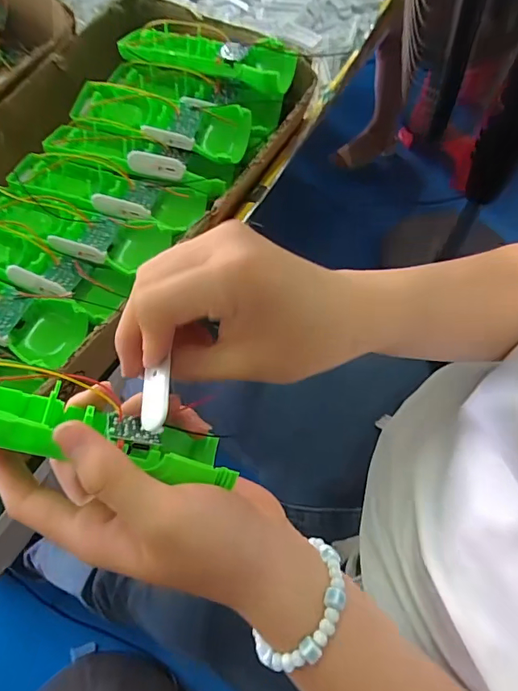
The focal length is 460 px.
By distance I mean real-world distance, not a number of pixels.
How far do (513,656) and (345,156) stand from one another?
1507mm

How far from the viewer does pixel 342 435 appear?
47.6 cm

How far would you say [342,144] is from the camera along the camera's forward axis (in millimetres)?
1516

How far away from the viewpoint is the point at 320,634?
0.217 meters

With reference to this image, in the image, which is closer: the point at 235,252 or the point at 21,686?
the point at 235,252

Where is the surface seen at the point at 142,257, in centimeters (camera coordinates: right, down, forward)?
(-10.2, -7.7, 39.3)

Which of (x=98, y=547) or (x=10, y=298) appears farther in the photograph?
(x=10, y=298)

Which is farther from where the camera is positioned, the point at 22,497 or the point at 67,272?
the point at 67,272

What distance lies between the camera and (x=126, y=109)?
40.2cm

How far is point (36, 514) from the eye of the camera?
7.88 inches

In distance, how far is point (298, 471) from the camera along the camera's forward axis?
1.534 ft

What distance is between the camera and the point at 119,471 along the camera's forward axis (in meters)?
0.189

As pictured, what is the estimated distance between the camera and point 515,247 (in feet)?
1.178

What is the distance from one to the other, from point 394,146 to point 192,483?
157.4cm

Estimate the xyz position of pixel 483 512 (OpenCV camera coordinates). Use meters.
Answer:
(0.144, 0.107, 0.312)

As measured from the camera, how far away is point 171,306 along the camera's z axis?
19.2 cm

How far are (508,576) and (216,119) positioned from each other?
0.399 m

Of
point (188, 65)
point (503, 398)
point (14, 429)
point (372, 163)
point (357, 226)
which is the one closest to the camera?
point (14, 429)

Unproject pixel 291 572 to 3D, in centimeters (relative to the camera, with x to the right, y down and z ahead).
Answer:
(1.3, 10.1, 21.1)

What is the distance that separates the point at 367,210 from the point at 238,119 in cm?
108.0

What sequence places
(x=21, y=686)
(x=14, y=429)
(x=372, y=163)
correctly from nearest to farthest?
(x=14, y=429)
(x=21, y=686)
(x=372, y=163)

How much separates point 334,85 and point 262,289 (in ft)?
1.252

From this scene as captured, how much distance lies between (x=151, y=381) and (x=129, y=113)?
11.55 inches
